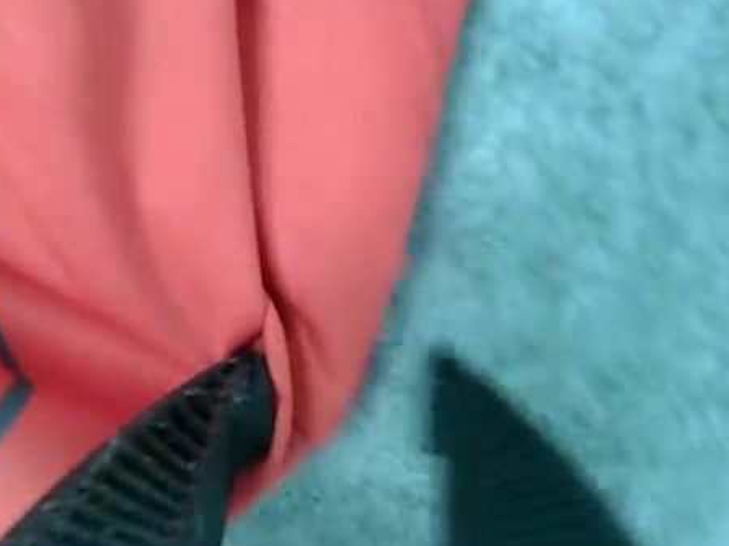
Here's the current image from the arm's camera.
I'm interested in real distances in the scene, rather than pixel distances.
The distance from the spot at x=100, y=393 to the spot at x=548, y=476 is 7.4 cm.
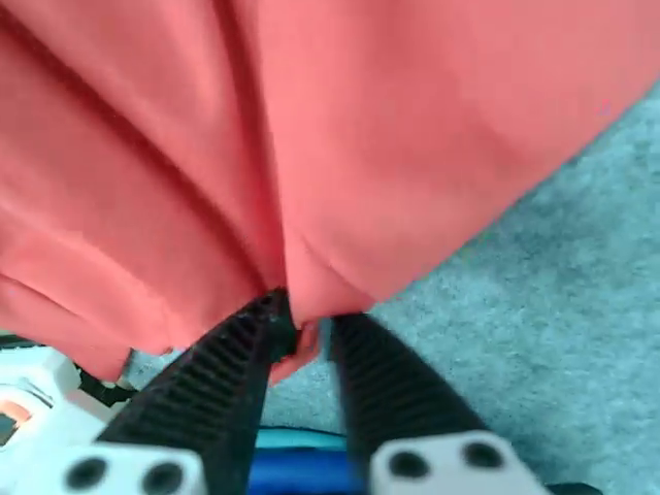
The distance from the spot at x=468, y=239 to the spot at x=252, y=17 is 8.2 cm.
